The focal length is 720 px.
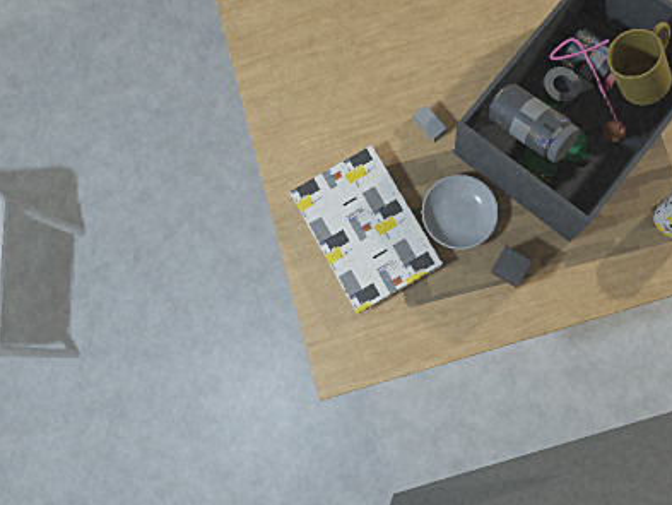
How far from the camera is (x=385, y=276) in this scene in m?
1.260

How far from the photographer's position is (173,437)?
7.309 feet

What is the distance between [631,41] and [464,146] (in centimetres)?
31.6

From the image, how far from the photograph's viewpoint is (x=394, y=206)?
4.190 feet

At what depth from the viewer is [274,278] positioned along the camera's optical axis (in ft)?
7.417

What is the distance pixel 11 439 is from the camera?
2.294 m

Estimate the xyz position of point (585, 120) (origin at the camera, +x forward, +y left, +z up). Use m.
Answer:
(1.286, -0.456, 0.240)

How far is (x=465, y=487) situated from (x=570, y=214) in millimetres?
982

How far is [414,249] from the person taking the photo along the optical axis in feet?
4.136

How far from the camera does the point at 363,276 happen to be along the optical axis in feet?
4.152

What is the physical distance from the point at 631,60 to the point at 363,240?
54.8cm

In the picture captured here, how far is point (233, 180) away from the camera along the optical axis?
2328 mm

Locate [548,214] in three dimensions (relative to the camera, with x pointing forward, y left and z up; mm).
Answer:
(1211, -361, 64)

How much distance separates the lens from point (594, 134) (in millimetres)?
1280

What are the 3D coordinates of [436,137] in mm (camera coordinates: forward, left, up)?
(1301, -184, 209)
